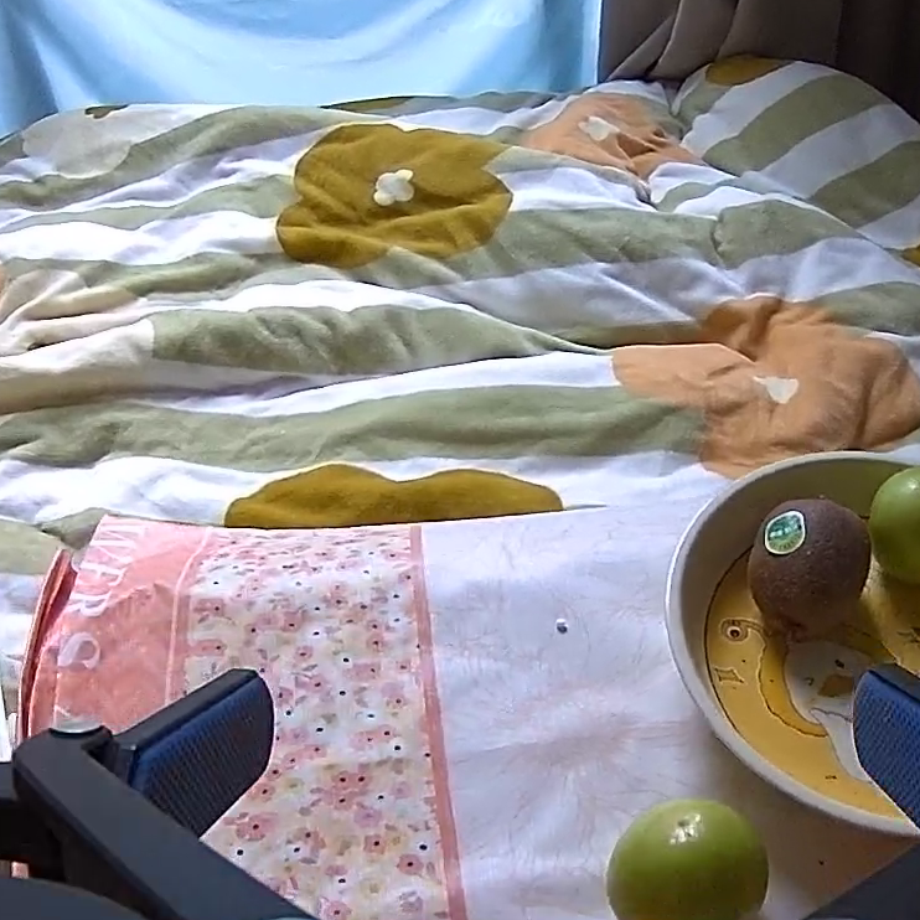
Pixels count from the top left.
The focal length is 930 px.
Determine the physical width of the kiwi at pixel [813, 549]. Give it in cm. No need to be exact. Number only.

5

I need to know which is nearer the camera, the kiwi at pixel [813, 549] or the smaller green fruit at pixel [690, 863].

smaller green fruit

